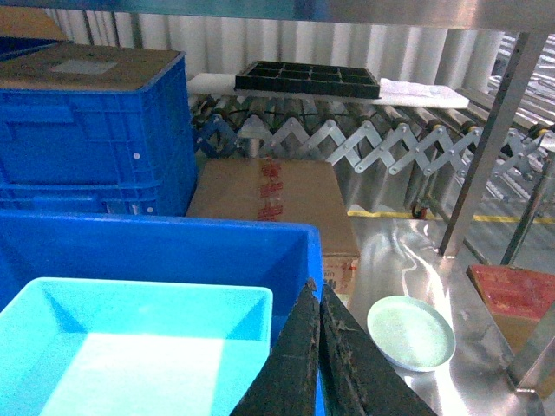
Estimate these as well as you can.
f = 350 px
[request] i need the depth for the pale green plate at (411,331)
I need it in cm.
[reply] Roughly 76.8 centimetres
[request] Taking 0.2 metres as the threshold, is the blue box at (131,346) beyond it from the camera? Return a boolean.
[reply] True
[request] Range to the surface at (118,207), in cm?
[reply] Roughly 63.3 centimetres
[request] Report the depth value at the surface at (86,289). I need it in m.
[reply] Roughly 0.473 metres
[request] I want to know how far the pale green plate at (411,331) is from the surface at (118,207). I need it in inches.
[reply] Roughly 25.9 inches
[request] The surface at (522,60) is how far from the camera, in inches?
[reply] Roughly 27.5 inches
